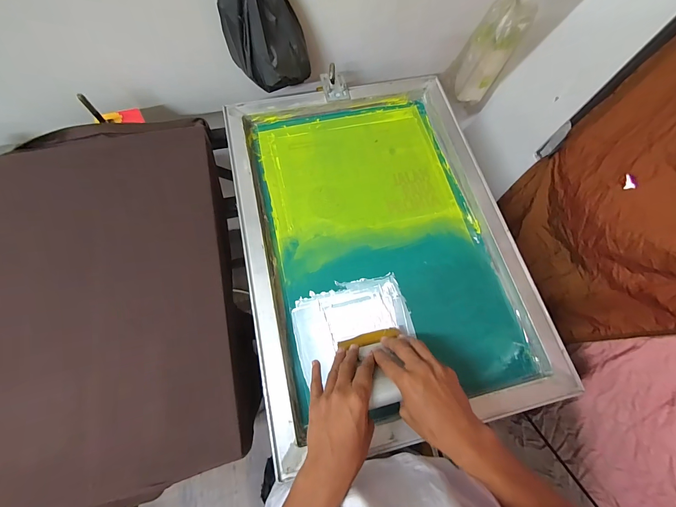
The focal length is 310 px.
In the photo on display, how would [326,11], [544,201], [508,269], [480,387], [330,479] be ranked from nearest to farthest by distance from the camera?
[330,479] < [480,387] < [508,269] < [326,11] < [544,201]

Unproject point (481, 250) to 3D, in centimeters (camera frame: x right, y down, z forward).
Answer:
(26.4, -0.7, 57.2)

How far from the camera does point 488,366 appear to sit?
1.644 feet

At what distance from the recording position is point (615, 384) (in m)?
0.552

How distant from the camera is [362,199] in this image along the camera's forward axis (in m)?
0.599

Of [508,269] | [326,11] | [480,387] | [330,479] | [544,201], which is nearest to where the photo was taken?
[330,479]

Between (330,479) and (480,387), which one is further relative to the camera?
(480,387)

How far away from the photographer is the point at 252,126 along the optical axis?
0.648 m

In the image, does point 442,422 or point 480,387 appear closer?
point 442,422

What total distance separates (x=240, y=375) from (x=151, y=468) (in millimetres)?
167

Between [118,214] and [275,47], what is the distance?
1.419 ft

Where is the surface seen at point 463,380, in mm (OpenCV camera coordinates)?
(200, 201, 495)

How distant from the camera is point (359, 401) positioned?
0.350 m

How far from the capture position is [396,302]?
531 mm

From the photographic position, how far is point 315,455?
0.336 m

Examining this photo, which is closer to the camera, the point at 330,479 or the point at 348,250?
the point at 330,479

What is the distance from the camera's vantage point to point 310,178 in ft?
2.012

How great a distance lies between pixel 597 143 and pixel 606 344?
1.240ft

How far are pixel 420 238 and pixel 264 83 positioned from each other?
443 millimetres

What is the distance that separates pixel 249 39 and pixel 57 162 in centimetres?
45.3

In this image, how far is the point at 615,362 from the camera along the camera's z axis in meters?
0.554

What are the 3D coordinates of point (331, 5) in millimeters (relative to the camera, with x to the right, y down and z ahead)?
(-13, -515, 646)

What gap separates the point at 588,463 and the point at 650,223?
18.27 inches
